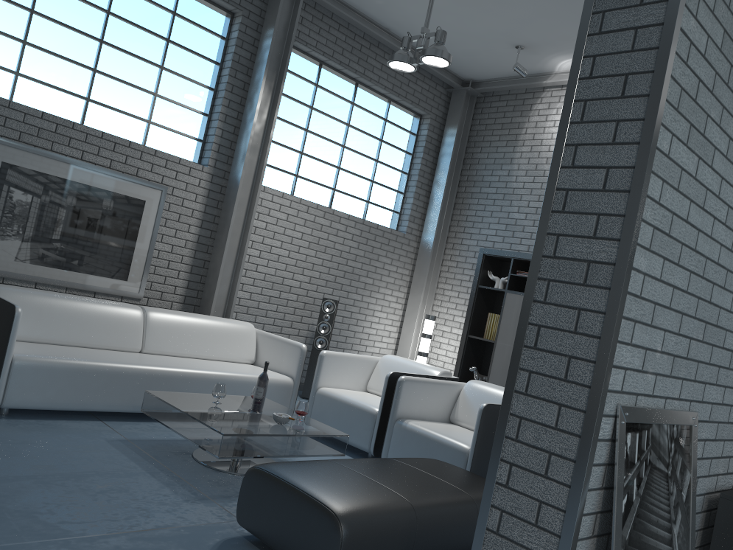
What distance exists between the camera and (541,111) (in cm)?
751

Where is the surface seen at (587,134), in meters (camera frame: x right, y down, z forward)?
(0.68, -0.43, 2.02)

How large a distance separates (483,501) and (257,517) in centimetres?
112

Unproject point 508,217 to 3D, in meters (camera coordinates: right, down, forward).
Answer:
(1.64, -0.66, 7.57)

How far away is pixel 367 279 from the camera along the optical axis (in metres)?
7.61

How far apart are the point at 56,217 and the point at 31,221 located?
19cm

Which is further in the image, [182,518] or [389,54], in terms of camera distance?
[389,54]

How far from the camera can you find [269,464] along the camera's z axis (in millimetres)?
2837

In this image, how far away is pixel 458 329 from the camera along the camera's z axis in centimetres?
778

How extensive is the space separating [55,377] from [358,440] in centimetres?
205

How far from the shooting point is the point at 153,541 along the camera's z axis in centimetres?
261

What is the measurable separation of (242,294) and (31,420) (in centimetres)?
277

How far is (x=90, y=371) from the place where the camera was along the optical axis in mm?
4086

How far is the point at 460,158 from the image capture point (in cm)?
808

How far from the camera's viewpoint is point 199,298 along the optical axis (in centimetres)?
612

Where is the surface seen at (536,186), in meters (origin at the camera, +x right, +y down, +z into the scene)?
(1.92, -0.99, 7.37)

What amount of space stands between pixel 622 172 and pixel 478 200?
605 cm

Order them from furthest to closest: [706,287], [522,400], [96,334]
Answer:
[96,334], [706,287], [522,400]

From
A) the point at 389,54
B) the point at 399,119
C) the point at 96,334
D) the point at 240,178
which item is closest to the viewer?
the point at 96,334

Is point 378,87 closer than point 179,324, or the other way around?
point 179,324

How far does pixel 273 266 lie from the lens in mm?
6662

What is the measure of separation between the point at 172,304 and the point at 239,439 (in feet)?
9.29

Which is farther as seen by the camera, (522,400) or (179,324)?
(179,324)
